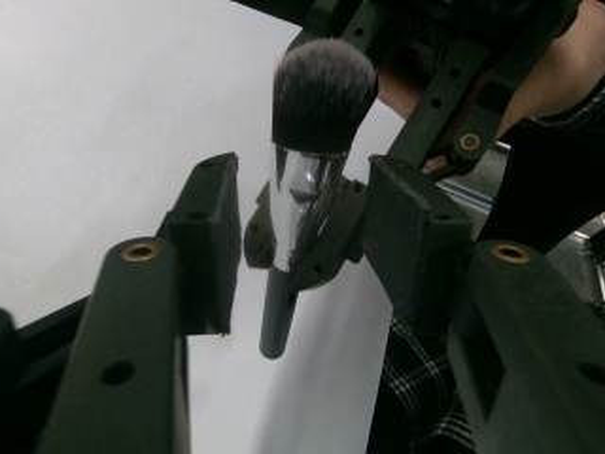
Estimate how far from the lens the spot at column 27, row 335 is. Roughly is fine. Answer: Maybe 7 cm.
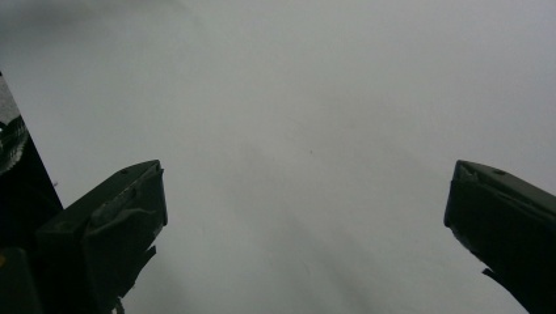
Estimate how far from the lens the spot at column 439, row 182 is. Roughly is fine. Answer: Maybe 18 cm.
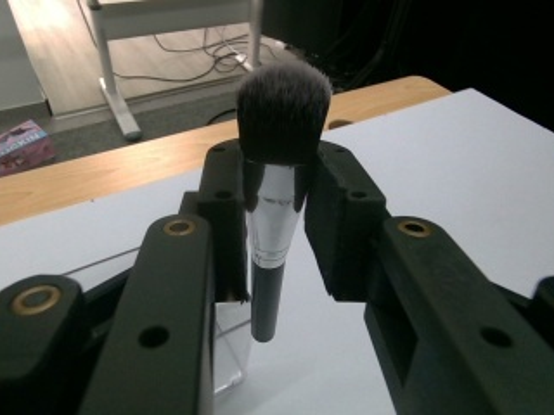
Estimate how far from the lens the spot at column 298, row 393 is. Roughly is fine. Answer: Maybe 26 cm.
